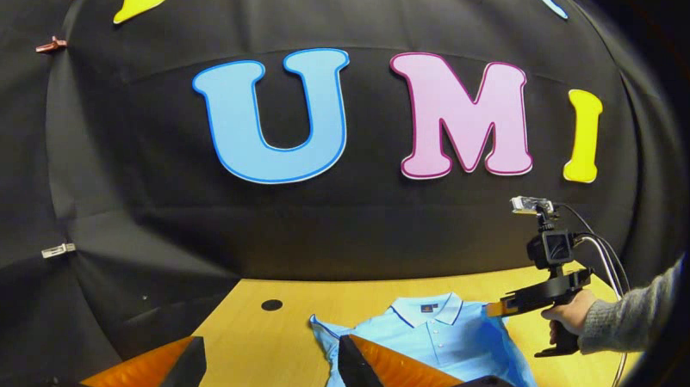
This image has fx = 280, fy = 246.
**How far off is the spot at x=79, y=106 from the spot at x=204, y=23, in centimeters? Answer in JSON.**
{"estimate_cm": 41.3}

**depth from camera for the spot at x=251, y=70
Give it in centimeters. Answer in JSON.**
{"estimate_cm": 50.8}

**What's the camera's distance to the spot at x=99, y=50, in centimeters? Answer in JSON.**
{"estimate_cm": 42.4}

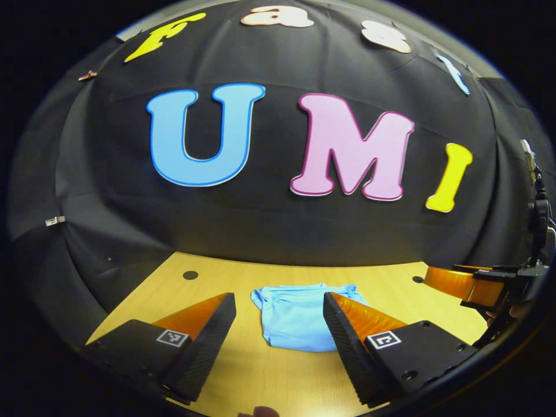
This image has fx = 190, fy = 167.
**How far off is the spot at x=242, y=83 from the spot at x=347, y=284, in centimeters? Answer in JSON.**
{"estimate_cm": 72.0}

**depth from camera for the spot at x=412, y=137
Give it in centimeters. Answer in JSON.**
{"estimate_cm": 39.7}

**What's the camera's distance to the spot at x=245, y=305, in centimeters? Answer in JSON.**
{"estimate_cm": 41.8}

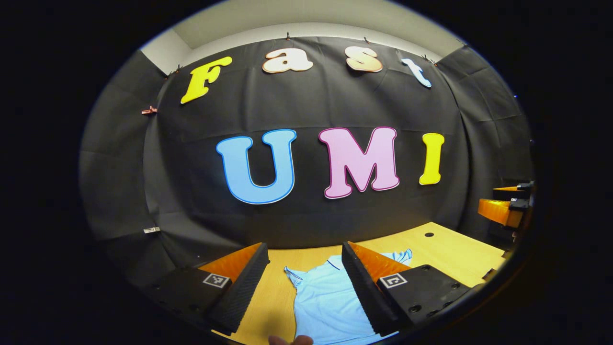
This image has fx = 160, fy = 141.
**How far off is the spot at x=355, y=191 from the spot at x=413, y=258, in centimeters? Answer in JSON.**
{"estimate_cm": 41.9}

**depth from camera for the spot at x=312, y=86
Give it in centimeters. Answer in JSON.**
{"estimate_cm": 57.4}

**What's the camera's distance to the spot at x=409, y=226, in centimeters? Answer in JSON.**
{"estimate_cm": 64.0}

